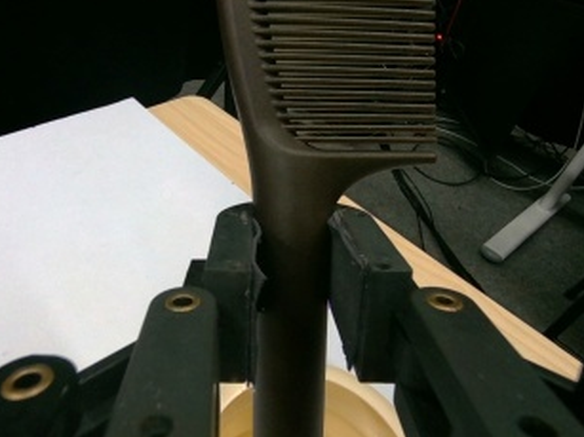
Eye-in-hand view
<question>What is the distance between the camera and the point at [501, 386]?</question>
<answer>Roughly 0.052 m.</answer>
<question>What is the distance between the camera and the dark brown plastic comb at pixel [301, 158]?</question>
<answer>Roughly 0.079 m.</answer>
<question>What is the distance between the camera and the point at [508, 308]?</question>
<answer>Roughly 1.180 m.</answer>
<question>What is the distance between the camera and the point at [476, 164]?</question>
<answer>Roughly 1.652 m.</answer>
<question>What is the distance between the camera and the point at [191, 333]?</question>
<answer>Roughly 0.059 m.</answer>
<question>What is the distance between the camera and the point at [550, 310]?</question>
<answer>Roughly 1.191 m.</answer>
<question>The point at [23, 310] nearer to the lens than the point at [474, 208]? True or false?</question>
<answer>True.</answer>
